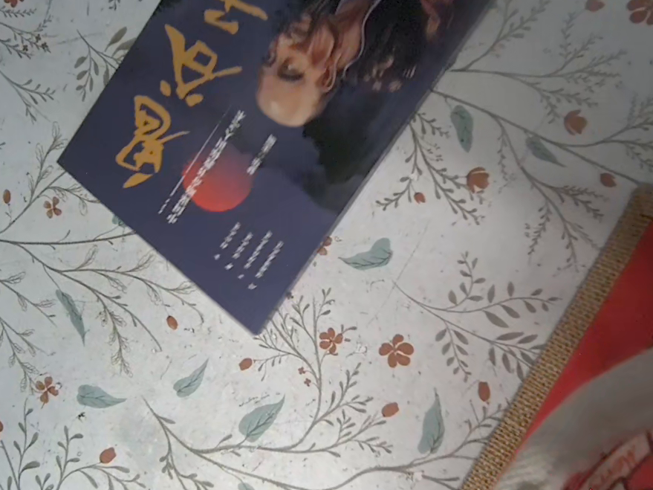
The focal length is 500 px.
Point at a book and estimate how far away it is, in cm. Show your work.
Pixel: (287, 57)
Endpoints: (159, 3), (381, 156)
Apparent size = √((381 - 159)² + (156 - 3)²) = 270 px
Actual size ≈ 15.6 cm
Distance = focal length × actual size / apparent size = 500 × 15.6 / 270 = 28.9 cm
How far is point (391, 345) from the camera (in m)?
0.268
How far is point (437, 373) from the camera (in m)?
0.264
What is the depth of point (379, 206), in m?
0.271
